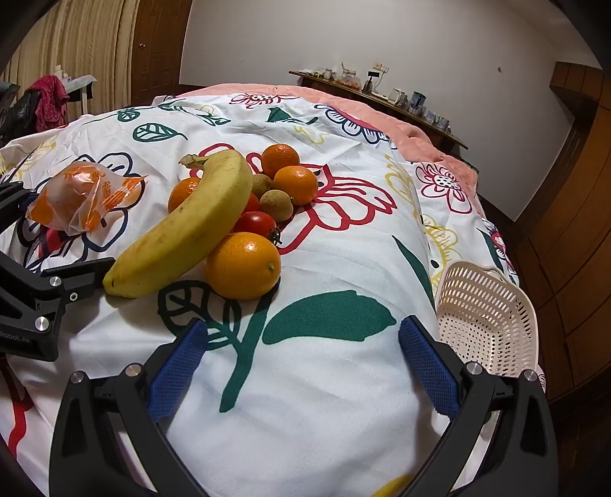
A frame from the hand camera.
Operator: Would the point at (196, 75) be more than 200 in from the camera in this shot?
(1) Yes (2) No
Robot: 2
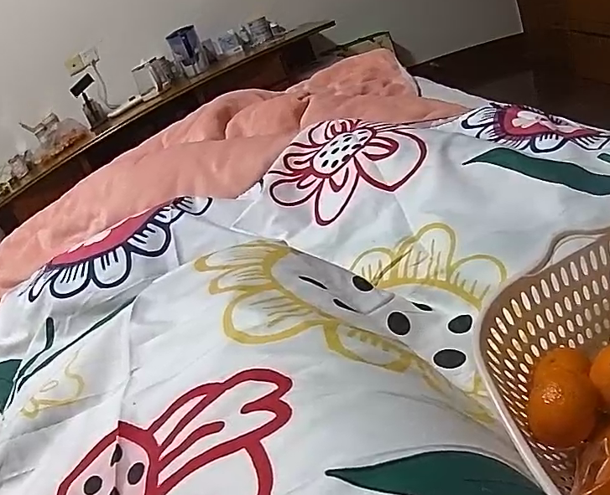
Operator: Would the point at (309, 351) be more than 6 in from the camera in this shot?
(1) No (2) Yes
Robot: 2
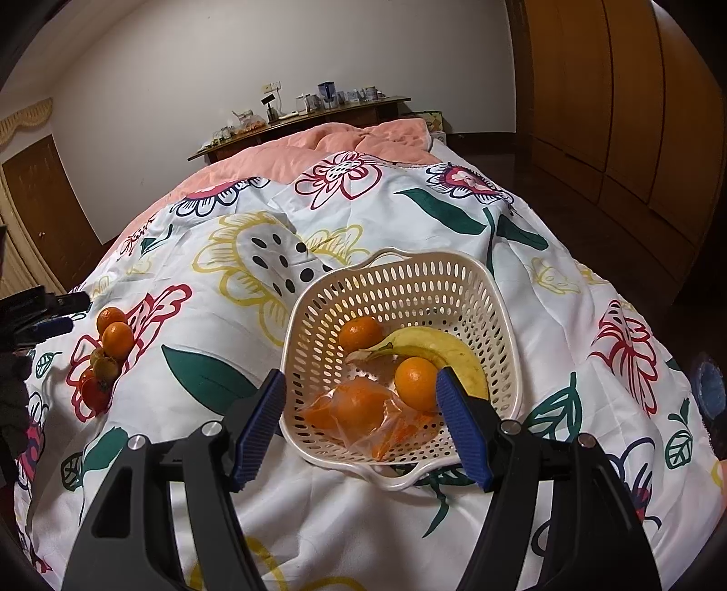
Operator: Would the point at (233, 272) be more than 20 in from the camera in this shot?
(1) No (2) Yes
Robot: 1
